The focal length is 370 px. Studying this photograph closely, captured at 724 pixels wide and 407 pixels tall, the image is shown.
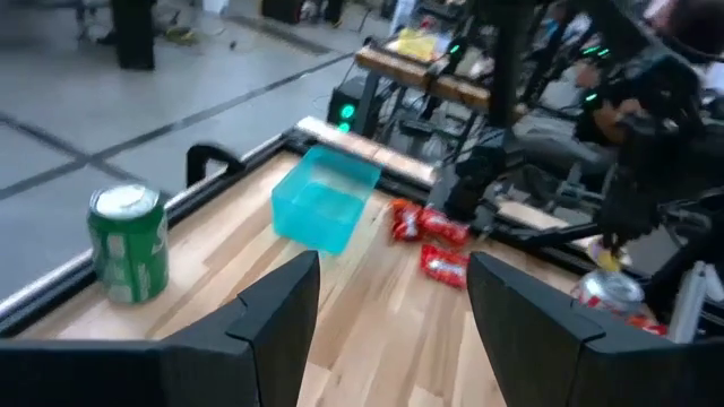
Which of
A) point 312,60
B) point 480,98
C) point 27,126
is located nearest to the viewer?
point 480,98

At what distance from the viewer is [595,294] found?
0.437 m

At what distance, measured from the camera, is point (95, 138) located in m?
2.096

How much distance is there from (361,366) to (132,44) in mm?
3414

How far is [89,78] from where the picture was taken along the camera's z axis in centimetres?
264.7

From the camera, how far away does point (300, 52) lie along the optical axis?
4.583 metres

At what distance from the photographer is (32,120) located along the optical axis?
207.1 cm

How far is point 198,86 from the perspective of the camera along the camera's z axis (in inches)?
119.98

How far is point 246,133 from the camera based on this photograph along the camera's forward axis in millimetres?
2606

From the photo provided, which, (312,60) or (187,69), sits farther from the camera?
(312,60)

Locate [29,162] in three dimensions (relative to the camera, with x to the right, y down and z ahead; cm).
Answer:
(-165.5, -22.0, 179.4)

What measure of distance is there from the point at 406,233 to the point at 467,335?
18.6 cm

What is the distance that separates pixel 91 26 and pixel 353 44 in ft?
10.789

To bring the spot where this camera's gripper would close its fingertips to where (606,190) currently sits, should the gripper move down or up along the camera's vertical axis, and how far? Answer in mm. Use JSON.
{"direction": "up", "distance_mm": 41}

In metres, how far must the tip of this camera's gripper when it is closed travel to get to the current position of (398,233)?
0.493

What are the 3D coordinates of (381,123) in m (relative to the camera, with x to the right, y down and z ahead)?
(0.131, -0.622, 2.751)

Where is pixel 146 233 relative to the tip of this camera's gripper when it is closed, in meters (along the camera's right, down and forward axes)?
(-0.216, 0.006, 0.234)

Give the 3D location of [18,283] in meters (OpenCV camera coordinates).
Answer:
(-1.225, 0.272, 1.286)

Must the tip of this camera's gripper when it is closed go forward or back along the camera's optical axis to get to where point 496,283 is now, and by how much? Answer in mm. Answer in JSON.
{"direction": "back", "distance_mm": 22}

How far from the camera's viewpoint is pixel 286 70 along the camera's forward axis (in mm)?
3897

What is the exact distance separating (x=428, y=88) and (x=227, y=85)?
7.282 ft

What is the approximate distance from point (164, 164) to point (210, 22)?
332.1cm

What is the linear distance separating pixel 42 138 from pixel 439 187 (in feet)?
7.504

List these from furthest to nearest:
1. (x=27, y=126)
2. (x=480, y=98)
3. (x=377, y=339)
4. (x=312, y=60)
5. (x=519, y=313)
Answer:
1. (x=312, y=60)
2. (x=27, y=126)
3. (x=480, y=98)
4. (x=377, y=339)
5. (x=519, y=313)

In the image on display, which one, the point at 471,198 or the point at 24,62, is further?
the point at 24,62

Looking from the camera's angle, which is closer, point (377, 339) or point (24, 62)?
point (377, 339)

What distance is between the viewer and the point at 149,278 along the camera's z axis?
0.376 meters
